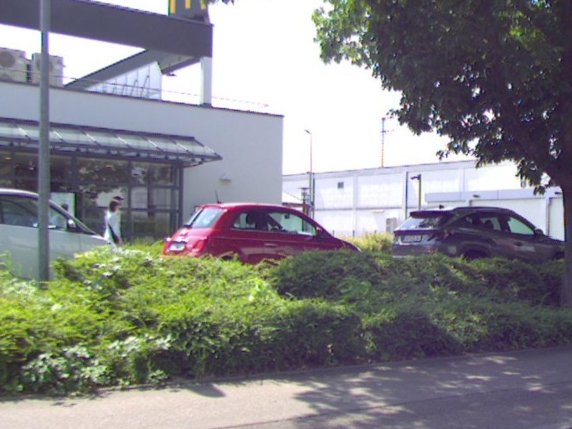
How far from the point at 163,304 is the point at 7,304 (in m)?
1.52

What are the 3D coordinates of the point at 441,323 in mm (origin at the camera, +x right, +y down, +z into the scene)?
(2003, 1336, 10444)

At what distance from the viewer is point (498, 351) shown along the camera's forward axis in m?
10.4

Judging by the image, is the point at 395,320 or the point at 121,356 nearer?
the point at 121,356

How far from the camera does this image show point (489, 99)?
11.6 m

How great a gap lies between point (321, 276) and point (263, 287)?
2.87 ft

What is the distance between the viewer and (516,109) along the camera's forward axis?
13.3 metres

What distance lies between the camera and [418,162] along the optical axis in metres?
66.0

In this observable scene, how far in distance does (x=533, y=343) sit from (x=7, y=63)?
2238 cm

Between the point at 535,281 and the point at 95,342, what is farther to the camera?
the point at 535,281

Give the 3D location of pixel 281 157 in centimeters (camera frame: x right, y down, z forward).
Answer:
(-7, -192, 2990)

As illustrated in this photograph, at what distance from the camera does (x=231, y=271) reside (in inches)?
425

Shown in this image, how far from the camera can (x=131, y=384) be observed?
790 cm

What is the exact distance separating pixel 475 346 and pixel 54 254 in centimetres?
578

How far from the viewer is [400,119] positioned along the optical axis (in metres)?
13.0

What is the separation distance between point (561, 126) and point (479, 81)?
198 cm

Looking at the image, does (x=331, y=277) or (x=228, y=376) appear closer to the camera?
(x=228, y=376)

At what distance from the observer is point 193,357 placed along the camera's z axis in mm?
8400

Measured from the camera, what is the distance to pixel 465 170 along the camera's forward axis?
2424 inches

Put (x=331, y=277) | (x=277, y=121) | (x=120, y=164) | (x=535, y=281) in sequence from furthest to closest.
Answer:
1. (x=277, y=121)
2. (x=120, y=164)
3. (x=535, y=281)
4. (x=331, y=277)

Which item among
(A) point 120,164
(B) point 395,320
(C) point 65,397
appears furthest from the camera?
(A) point 120,164

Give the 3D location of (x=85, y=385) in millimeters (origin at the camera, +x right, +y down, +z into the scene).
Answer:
(-1801, 1511, 7863)

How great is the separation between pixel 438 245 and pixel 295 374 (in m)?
7.49
